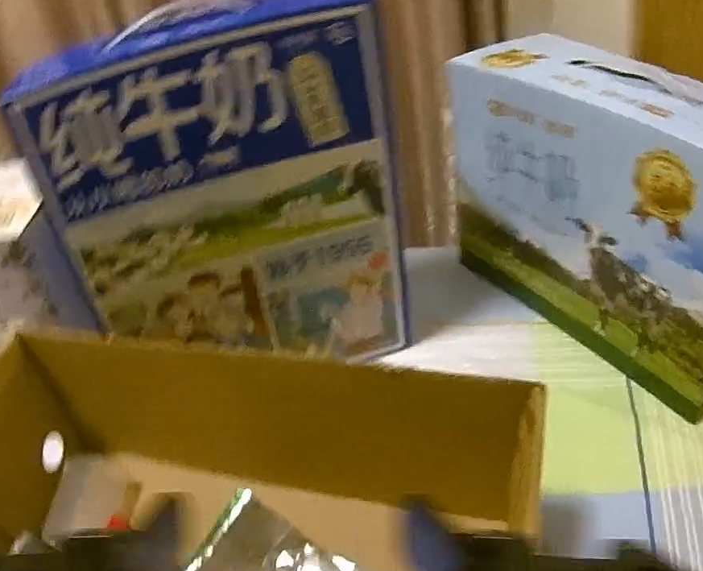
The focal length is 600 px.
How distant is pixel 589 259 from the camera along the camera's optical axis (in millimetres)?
422

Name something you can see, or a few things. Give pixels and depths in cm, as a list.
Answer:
- box (294, 418): 33.4 cm

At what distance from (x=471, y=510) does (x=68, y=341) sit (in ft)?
0.892

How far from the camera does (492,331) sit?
0.495 meters

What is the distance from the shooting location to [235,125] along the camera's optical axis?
34.6 cm

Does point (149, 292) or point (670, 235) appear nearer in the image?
point (670, 235)

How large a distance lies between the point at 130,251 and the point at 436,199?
112.2 cm

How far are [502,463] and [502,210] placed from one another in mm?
238

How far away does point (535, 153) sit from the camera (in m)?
0.423

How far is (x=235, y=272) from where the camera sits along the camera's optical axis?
40.1 cm

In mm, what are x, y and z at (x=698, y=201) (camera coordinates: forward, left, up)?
(319, -210, 56)

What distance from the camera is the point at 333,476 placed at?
1.195 ft

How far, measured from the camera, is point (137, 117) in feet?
1.064

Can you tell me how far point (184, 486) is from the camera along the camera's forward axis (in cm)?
39.8

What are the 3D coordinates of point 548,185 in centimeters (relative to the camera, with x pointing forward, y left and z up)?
(42.9, -14.7, 7.6)

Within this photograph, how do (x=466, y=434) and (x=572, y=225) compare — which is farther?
(x=572, y=225)

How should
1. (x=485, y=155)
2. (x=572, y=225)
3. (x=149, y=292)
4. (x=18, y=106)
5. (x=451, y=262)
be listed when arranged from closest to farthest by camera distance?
(x=18, y=106) → (x=149, y=292) → (x=572, y=225) → (x=485, y=155) → (x=451, y=262)

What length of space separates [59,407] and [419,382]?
0.272 meters
